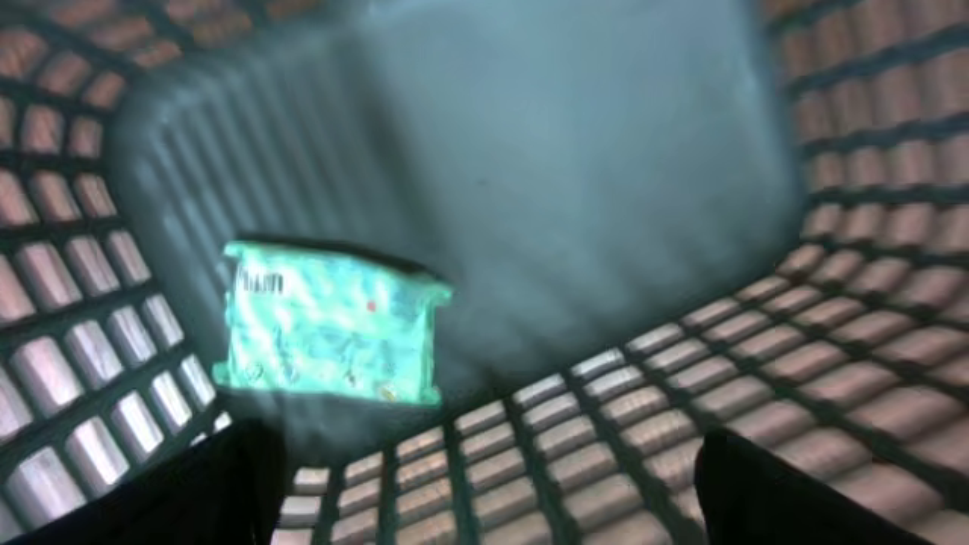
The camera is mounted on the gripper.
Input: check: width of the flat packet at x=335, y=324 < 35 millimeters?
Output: No
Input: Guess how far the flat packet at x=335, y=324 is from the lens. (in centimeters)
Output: About 25.8 centimeters
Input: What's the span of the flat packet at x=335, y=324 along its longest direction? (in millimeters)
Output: About 108 millimeters
